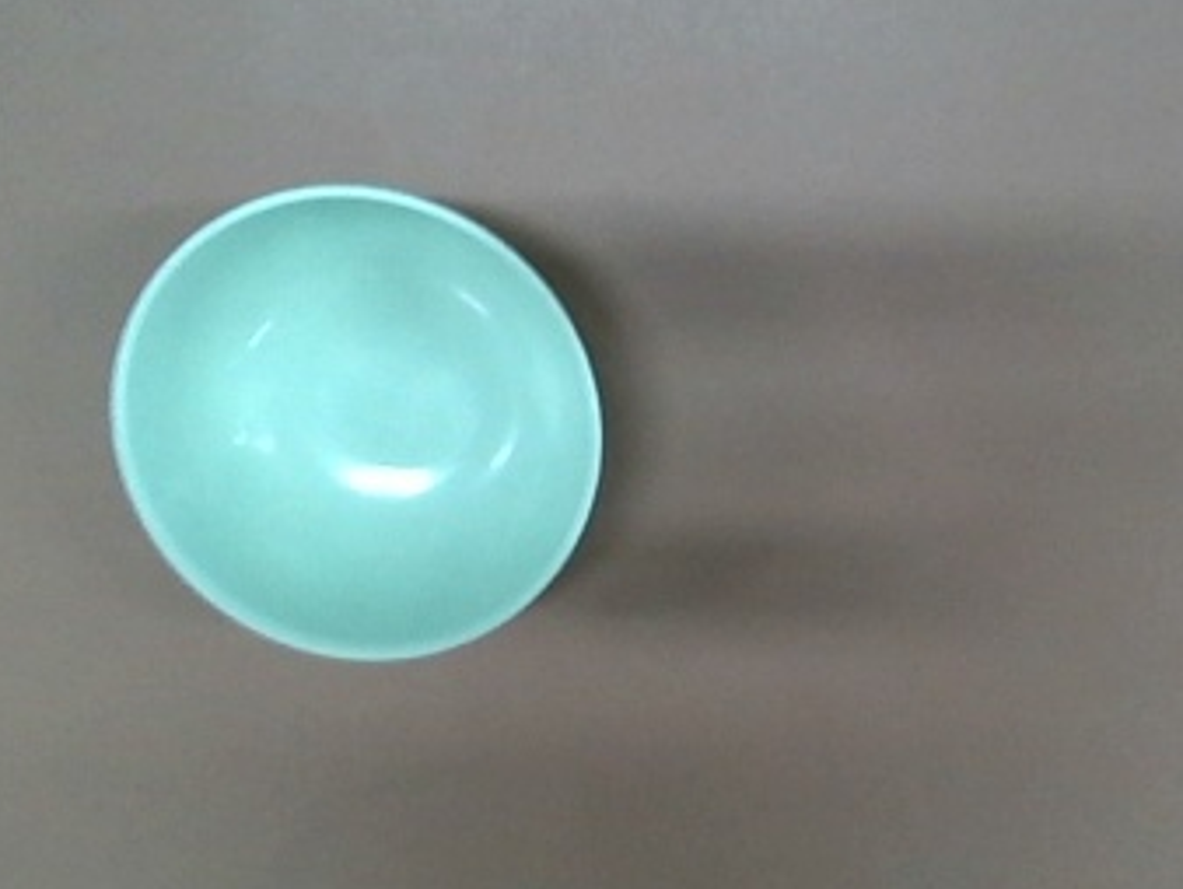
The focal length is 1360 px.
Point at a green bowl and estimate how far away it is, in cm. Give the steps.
Location: (355, 404)
Endpoints: (113, 423), (600, 423)
Size in the image = 600 − 113 = 487 px
Real size ≈ 13.5 cm
Depth = focal length × real size ÷ size in the image = 1360 × 13.5 ÷ 487 = 37.7 cm
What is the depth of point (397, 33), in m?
0.391
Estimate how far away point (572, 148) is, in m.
0.401
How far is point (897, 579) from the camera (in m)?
0.439
